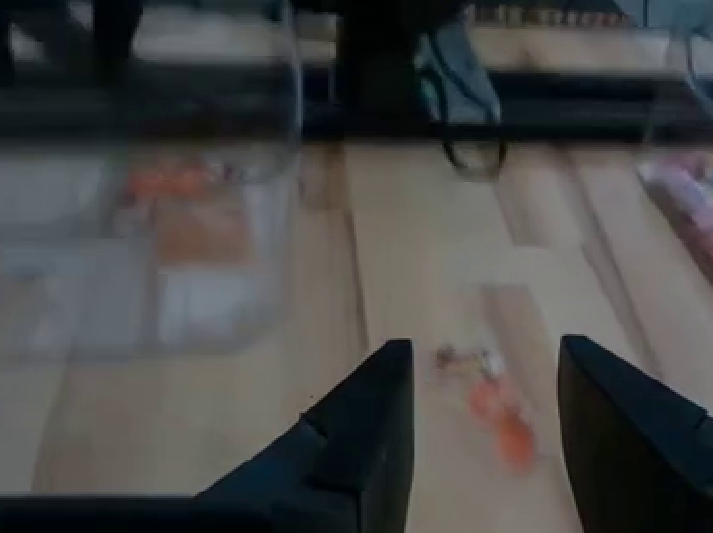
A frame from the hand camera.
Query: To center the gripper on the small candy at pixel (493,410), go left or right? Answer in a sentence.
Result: The small candy at pixel (493,410) is positioned to the gripper's right.
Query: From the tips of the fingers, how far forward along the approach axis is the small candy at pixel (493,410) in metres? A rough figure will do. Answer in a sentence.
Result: The approach-axis offset between the TCP and the small candy at pixel (493,410) is 0.15 m.
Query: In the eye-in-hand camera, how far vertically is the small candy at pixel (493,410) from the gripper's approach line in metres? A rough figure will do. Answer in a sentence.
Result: In the gripper's frame, the small candy at pixel (493,410)'s up/down displacement from the approach line is 0.11 m down.
